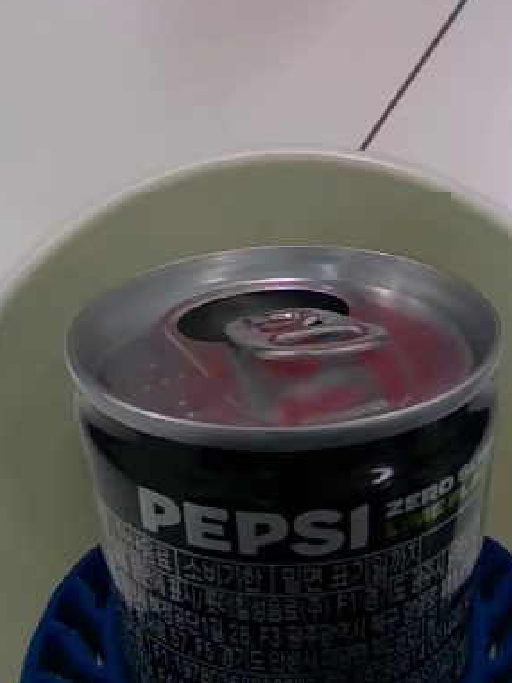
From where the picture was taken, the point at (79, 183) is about 0.492 m away.
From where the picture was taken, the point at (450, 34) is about 0.524 m away.
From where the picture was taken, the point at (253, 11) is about 0.542 m away.
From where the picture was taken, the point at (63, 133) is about 0.509 m away.
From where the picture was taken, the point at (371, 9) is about 0.535 m away.
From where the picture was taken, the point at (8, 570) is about 0.223 m away.
